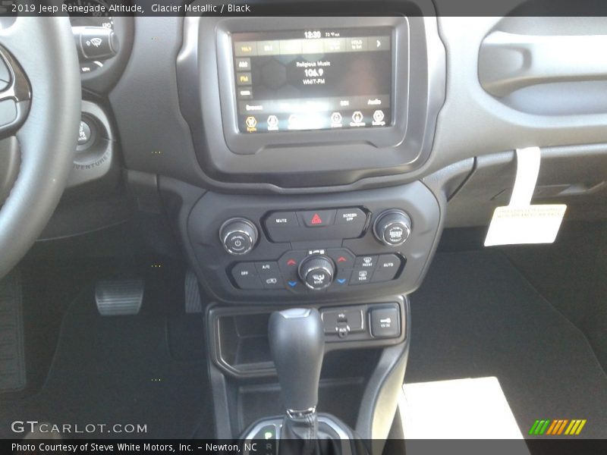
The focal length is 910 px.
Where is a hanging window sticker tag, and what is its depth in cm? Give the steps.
Pixel: (523, 211)
Opposite edges: (519, 243), (536, 147)
Apparent size = √((536 - 519)² + (243 - 147)²) = 97 px
Physical size ≈ 10.9 cm
Depth = focal length · physical size / apparent size = 910 · 10.9 / 97 = 102.3 cm
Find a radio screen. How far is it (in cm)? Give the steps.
Pixel: (312, 79)
Opposite edges: (235, 83), (390, 76)
Apparent size = √((390 - 235)² + (83 - 76)²) = 155 px
Physical size ≈ 15.7 cm
Depth = focal length · physical size / apparent size = 910 · 15.7 / 155 = 92.2 cm
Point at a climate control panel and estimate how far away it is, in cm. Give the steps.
Pixel: (312, 243)
Opposite edges: (192, 250), (438, 236)
Apparent size = √((438 - 192)² + (250 - 236)²) = 246 px
Physical size ≈ 26.7 cm
Depth = focal length · physical size / apparent size = 910 · 26.7 / 246 = 98.8 cm
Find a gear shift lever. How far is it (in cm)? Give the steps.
Pixel: (297, 356)
Opposite edges: (295, 308), (301, 415)
Apparent size = √((301 - 295)² + (415 - 308)²) = 107 px
Physical size ≈ 10.3 cm
Depth = focal length · physical size / apparent size = 910 · 10.3 / 107 = 87.6 cm
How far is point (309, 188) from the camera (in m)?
0.944
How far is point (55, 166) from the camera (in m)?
0.798
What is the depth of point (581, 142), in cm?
97.9
